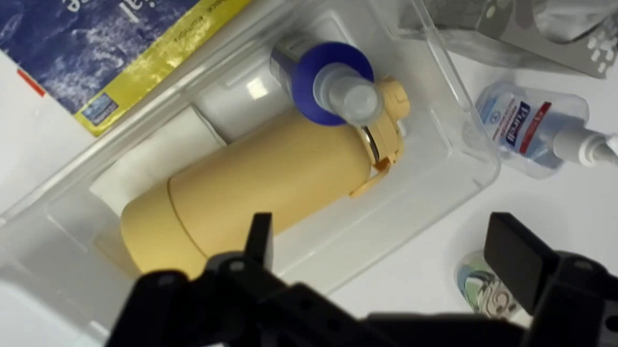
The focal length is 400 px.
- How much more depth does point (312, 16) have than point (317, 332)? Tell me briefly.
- Point (312, 16) is 26.7 cm farther back.
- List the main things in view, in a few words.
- Plastic bin, yellow bottle, blue-ringed bottle, Purell, blue and yellow printed item, patterned item, grey box, gripper
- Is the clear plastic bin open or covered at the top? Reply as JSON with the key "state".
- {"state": "open"}
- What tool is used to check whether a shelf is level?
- A spirit level
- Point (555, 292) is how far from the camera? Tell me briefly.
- About 9.5 cm.
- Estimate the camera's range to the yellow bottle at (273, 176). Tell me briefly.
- Roughly 31.2 cm from the viewpoint.
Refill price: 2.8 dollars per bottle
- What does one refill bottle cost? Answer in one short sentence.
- One refill bottle costs 2.8 dollars.
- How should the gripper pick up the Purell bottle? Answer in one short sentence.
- Grip it gently around the body and avoid pressing the pump.
